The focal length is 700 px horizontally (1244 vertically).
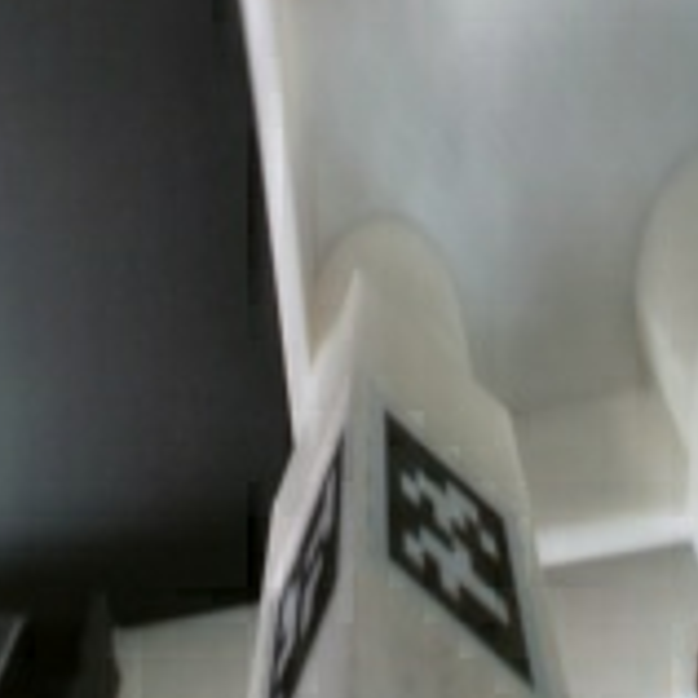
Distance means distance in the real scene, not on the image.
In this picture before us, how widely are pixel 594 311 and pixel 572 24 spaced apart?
0.115 feet

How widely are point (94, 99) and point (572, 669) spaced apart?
0.375 feet

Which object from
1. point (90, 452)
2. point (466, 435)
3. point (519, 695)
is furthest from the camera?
point (90, 452)

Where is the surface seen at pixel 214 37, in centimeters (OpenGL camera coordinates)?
(-2.6, 3.4, -13.5)

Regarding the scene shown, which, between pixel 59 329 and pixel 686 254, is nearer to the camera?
pixel 686 254

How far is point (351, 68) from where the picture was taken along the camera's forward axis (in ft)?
0.443

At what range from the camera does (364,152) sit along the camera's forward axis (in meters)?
0.139

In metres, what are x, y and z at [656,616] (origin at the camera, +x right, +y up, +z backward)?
(0.063, -0.031, -0.143)

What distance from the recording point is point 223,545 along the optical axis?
0.533ft

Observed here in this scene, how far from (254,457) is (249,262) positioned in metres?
0.026

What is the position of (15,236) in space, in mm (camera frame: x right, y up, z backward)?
(-68, 13, -145)

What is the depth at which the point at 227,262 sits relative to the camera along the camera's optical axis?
0.146 meters

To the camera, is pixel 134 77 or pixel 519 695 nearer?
pixel 519 695

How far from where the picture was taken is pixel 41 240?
145mm

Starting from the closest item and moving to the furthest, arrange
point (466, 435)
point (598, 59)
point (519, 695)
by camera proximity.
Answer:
1. point (519, 695)
2. point (466, 435)
3. point (598, 59)

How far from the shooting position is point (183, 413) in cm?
15.4

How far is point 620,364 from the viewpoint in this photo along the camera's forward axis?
0.150 m

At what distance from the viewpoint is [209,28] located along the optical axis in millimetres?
134

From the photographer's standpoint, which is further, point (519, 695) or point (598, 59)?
point (598, 59)

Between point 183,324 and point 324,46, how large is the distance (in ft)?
0.149

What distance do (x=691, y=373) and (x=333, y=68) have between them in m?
0.073

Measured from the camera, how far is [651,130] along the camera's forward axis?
0.138m

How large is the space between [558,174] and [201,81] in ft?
0.238
